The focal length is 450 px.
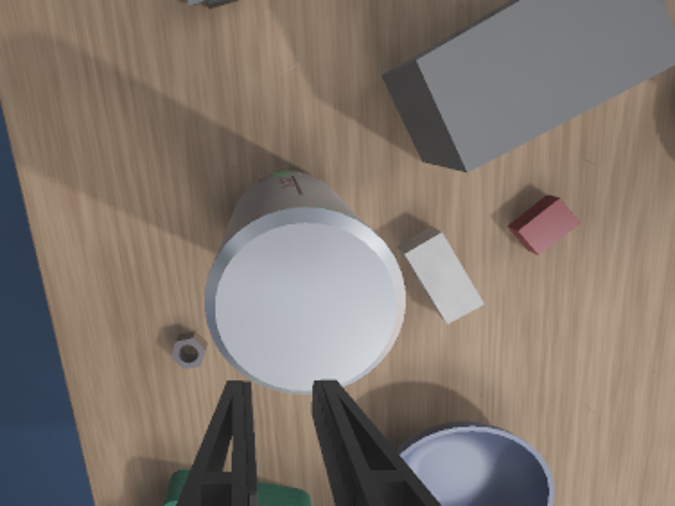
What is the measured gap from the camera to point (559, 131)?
0.888 feet

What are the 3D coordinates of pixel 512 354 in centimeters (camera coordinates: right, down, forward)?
(10.1, 6.2, 30.6)

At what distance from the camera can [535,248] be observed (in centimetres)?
27.5

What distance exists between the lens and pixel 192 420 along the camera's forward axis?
287 millimetres

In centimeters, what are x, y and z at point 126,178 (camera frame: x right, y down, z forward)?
(-12.2, -4.3, 23.8)

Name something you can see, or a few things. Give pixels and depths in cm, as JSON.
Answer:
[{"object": "bowl", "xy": [483, 483], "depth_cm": 32.5}, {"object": "block", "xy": [440, 275], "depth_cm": 26.6}, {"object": "nut", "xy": [185, 357], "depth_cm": 26.8}, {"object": "can", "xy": [302, 287], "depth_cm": 14.3}]

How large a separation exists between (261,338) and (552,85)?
0.157 metres

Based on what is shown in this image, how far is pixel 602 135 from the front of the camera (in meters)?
0.275

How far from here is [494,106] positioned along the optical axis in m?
0.202

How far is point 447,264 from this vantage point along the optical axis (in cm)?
26.5

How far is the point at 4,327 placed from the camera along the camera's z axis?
1015 millimetres

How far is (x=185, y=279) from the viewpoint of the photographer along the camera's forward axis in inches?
10.23

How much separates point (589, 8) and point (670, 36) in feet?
0.112
